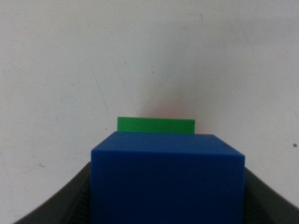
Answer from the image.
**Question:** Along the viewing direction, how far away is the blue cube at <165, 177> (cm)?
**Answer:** approximately 10.6 centimetres

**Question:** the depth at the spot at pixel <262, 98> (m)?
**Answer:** approximately 0.273 metres

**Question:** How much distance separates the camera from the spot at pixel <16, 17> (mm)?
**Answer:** approximately 287 millimetres

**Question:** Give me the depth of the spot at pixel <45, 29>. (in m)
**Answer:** approximately 0.285 metres

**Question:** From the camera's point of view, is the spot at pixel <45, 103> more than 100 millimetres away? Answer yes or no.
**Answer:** yes

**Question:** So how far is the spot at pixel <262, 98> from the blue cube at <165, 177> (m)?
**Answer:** approximately 0.199 metres

